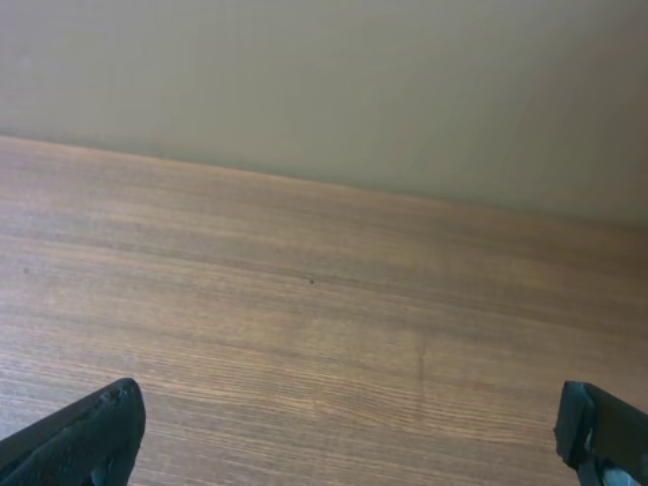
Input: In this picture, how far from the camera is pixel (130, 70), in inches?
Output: 23.3 inches.
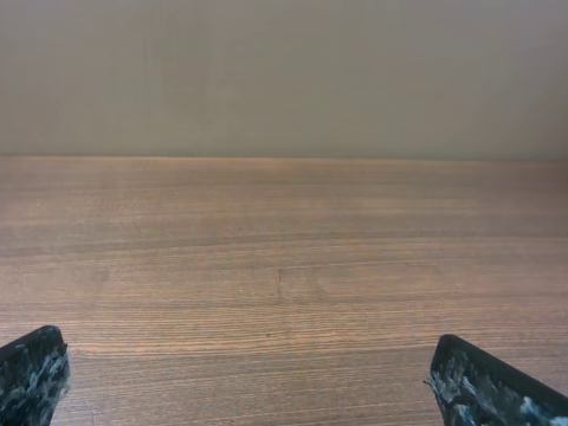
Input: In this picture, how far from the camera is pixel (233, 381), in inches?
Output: 10.7 inches.
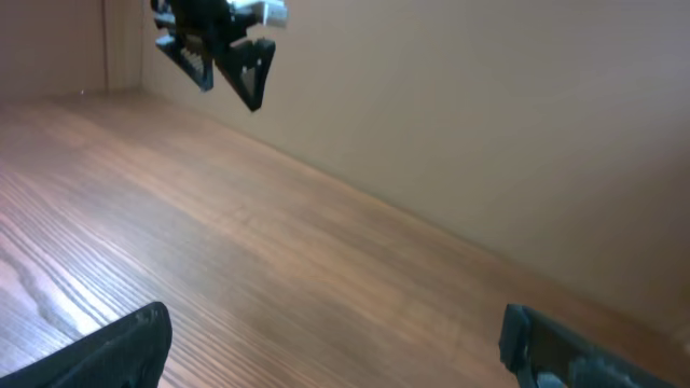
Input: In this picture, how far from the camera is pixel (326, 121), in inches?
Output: 36.2 inches.
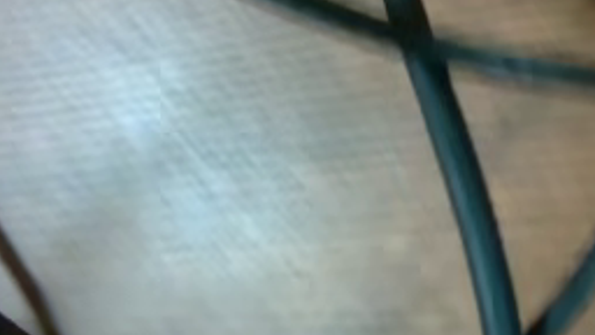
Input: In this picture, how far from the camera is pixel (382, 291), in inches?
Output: 4.8 inches.
